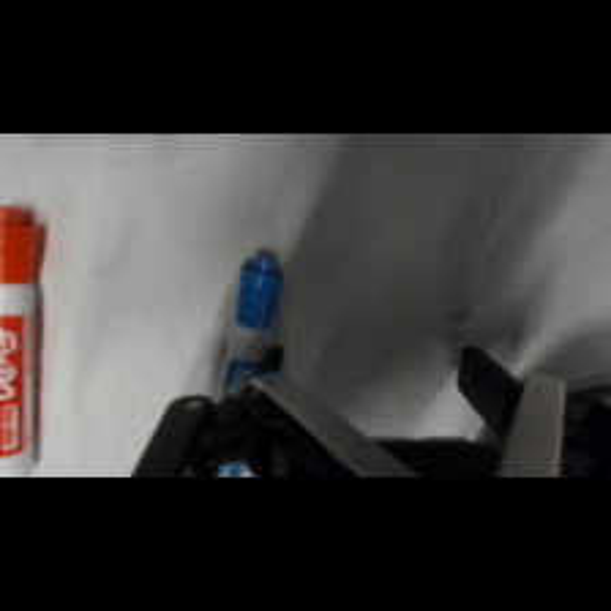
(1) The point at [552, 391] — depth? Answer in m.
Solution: around 0.100 metres
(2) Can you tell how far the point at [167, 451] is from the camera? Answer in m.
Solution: around 0.081 metres
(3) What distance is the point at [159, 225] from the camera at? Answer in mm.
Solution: around 140 millimetres
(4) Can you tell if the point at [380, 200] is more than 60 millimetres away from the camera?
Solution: yes
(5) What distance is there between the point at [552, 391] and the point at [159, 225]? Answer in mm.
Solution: around 155 millimetres
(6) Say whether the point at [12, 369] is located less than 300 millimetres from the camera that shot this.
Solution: yes
